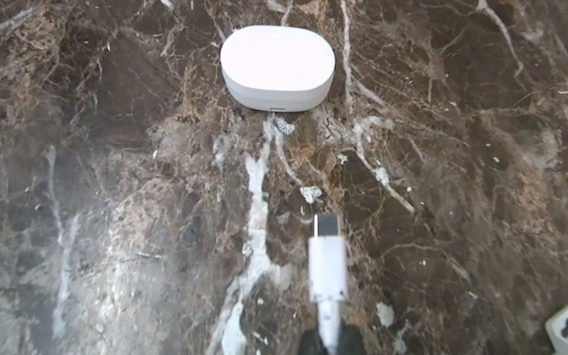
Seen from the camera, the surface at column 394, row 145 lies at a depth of 18.6 centimeters.
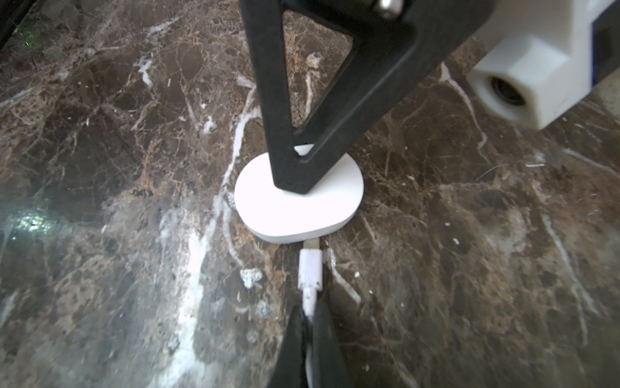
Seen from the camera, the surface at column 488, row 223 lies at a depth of 12.2 centimeters.
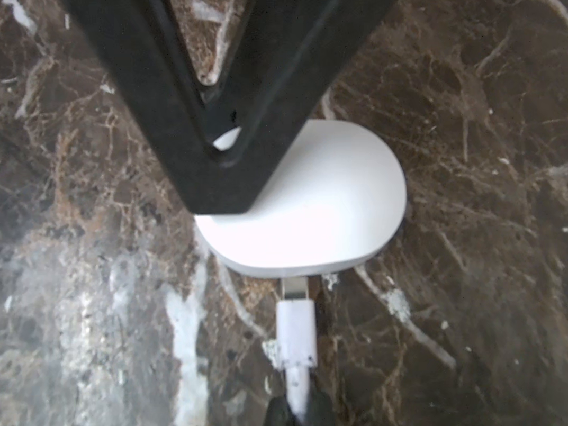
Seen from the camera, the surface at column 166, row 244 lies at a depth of 11.5 centimeters.
